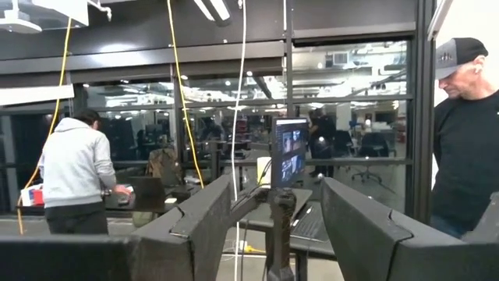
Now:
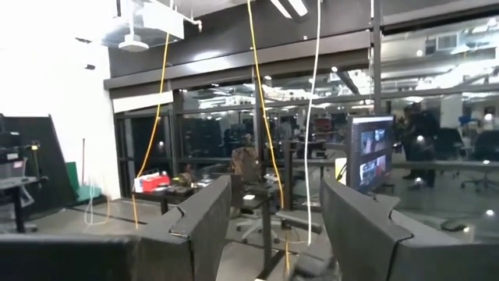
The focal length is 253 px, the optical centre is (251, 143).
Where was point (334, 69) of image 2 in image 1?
[249, 73]
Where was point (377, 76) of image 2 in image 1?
[290, 83]
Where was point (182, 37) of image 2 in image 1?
[86, 23]
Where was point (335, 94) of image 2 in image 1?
[251, 97]
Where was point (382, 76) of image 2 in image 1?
[293, 83]
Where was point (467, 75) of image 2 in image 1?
[354, 87]
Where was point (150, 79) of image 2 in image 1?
[42, 68]
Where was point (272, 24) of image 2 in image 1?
[190, 23]
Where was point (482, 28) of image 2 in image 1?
[363, 50]
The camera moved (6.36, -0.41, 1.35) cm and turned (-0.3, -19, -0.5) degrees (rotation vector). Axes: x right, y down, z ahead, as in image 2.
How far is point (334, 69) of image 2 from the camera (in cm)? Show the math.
Same point in image 1: (249, 73)
Lens distortion: small
Corrected for the turn = (249, 73) rotated by (0.3, 19, 0.5) degrees = (337, 68)
Parallax in x = 337 - 334 = 3 px, too small to triangulate
Depth by eye ~ 328.0 cm
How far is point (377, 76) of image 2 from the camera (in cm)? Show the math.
Same point in image 1: (290, 83)
Lens distortion: small
Corrected for the turn = (290, 83) rotated by (0.3, 19, 0.5) degrees = (385, 75)
Parallax in x = 385 - 377 = 8 px, too small to triangulate
Depth by eye ~ 309.9 cm
